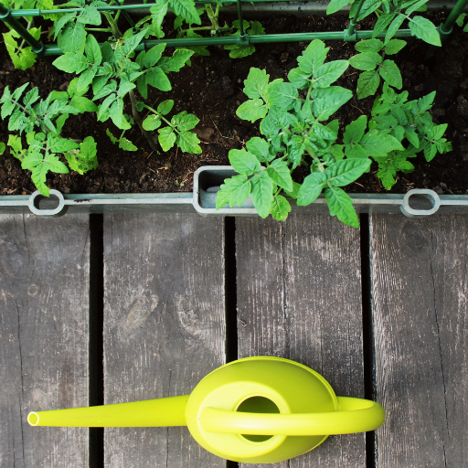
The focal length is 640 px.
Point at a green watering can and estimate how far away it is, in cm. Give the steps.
Position in the image: (241, 411)
Edge pixels: (27, 417), (381, 409)
Apparent size = √((381 − 27)² + (417 − 409)²) = 354 px
Physical size ≈ 35.2 cm
Distance = focal length × physical size / apparent size = 640 × 35.2 / 354 = 63.6 cm
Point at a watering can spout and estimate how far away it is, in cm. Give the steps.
Position in the image: (117, 415)
Edge pixels: (27, 420), (183, 411)
Apparent size = √((183 − 27)² + (420 − 411)²) = 156 px
Physical size ≈ 16.1 cm
Distance = focal length × physical size / apparent size = 640 × 16.1 / 156 = 66.1 cm
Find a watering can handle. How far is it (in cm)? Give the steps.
Position in the image: (297, 422)
Edge pixels: (200, 424), (383, 417)
Apparent size = √((383 − 200)² + (424 − 417)²) = 183 px
Physical size ≈ 16.4 cm
Distance = focal length × physical size / apparent size = 640 × 16.4 / 183 = 57.4 cm
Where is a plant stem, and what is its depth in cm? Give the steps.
Position in the image: (140, 122)
Edge pixels: (128, 92), (154, 150)
Apparent size = √((154 − 128)² + (150 − 92)²) = 64 px
Physical size ≈ 7.1 cm
Distance = focal length × physical size / apparent size = 640 × 7.1 / 64 = 71.0 cm
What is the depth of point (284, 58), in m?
0.737
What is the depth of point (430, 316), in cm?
73.8
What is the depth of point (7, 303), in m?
0.754
